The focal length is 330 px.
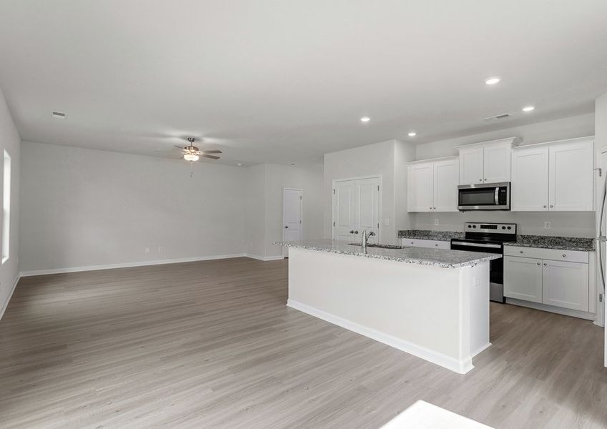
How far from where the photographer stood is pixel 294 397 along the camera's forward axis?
7.61 ft

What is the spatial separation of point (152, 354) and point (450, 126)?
482 centimetres

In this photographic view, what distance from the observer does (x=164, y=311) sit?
4.32 meters

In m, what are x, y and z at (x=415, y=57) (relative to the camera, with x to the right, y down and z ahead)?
(0.95, -1.34, 2.80)

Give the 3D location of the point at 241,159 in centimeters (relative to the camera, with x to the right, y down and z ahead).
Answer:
(-151, -135, 799)

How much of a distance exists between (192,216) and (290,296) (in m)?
4.83

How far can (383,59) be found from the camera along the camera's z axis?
2836 mm

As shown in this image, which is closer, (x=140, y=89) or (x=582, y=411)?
(x=582, y=411)

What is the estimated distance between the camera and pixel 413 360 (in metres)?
2.93

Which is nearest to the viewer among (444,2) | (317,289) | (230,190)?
(444,2)

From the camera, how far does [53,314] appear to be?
4148 millimetres

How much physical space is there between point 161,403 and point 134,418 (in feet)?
0.64

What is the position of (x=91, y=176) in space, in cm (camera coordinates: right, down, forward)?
(-453, -82, 704)

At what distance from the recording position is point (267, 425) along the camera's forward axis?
202cm

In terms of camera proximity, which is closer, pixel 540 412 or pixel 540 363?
pixel 540 412

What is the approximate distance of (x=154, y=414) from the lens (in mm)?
2119

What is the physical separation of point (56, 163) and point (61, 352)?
5.09 meters

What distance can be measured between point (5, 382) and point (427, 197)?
5731 millimetres

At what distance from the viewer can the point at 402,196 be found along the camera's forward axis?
5.93 meters

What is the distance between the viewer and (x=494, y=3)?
2080 millimetres

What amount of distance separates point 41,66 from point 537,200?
591 cm

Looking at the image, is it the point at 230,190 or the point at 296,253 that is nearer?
the point at 296,253

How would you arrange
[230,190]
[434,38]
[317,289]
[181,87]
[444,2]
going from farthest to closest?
[230,190] → [317,289] → [181,87] → [434,38] → [444,2]
